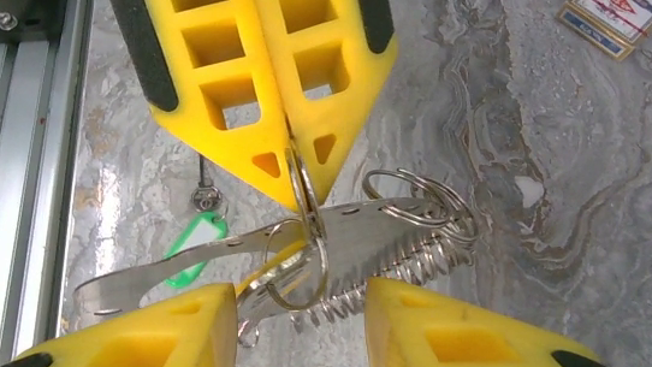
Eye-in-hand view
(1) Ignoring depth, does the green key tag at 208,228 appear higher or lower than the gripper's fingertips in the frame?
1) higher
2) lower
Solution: 1
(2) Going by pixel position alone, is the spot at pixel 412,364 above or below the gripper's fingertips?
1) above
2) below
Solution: 2
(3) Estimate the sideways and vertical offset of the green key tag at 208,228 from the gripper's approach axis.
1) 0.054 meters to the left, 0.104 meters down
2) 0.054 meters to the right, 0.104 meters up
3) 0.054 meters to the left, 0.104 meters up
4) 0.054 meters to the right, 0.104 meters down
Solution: 1
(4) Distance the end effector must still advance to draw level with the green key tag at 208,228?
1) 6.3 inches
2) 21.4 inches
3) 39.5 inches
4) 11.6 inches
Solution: 1
